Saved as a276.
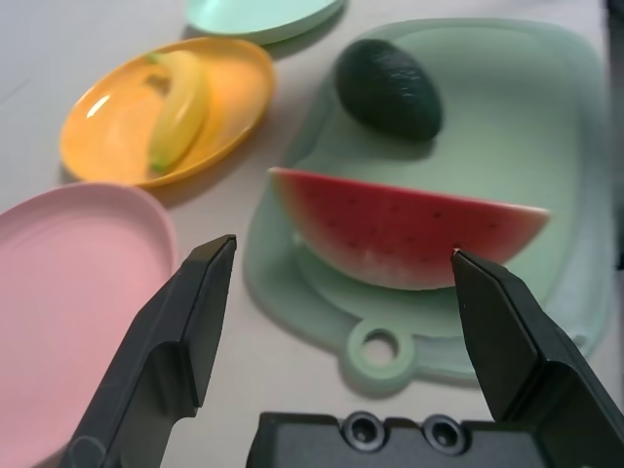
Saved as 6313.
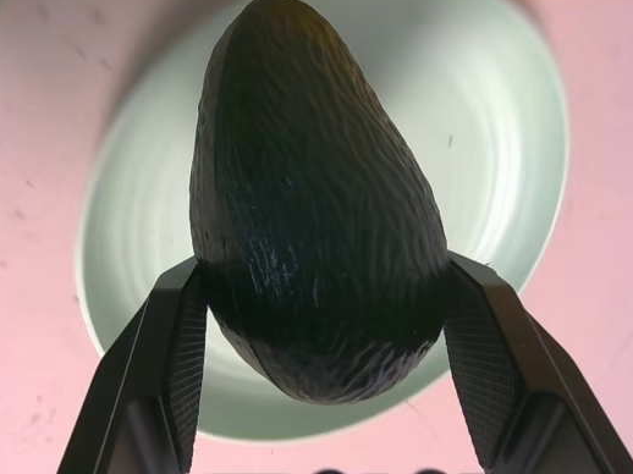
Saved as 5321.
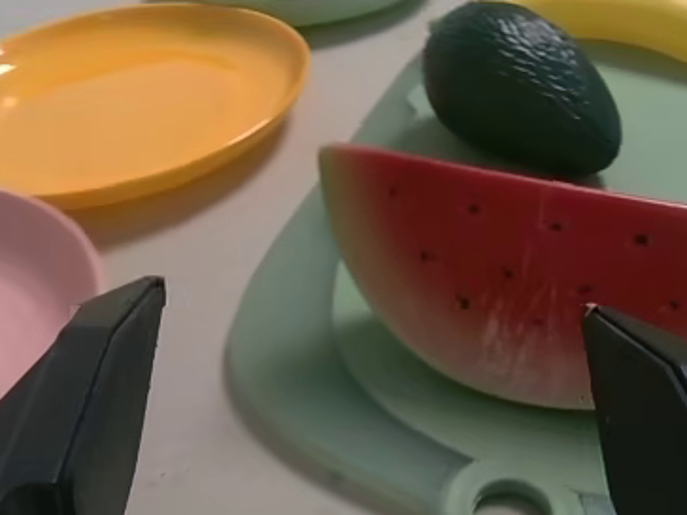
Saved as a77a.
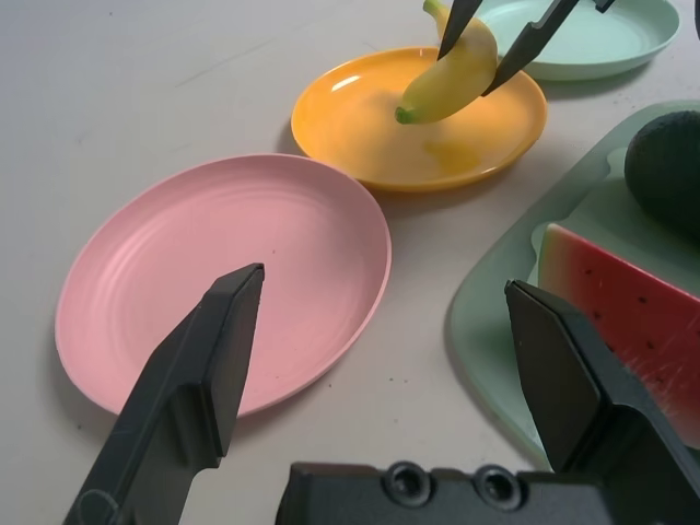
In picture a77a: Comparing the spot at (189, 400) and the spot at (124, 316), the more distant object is the spot at (124, 316).
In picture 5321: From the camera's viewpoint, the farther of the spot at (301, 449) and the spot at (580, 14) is the spot at (580, 14).
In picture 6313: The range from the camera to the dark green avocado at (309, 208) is 0.092 meters.
